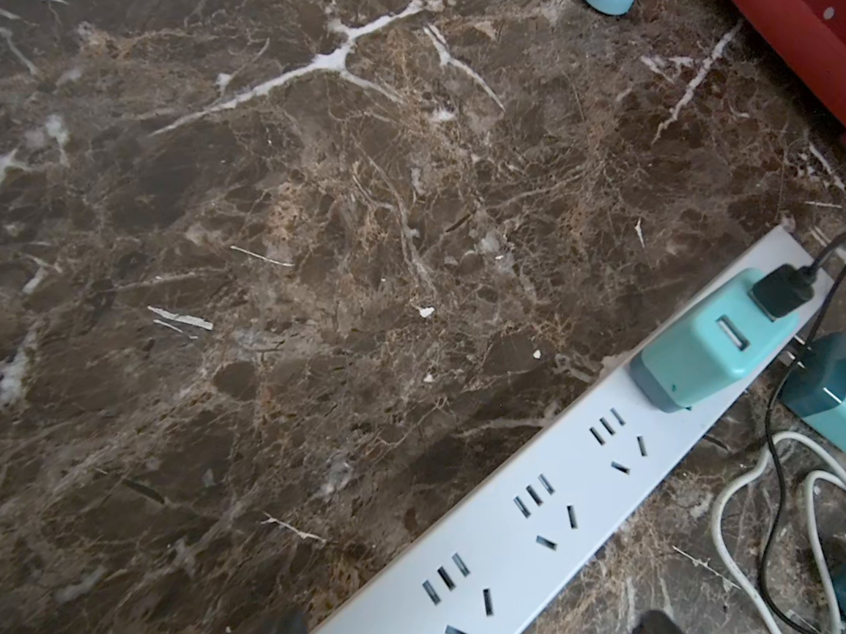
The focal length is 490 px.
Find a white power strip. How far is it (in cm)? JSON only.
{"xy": [425, 627], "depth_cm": 15.8}
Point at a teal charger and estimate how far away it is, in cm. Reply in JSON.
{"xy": [723, 337], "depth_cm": 16.7}
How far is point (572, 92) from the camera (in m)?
0.310
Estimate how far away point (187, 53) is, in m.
0.254
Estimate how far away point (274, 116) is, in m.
0.252
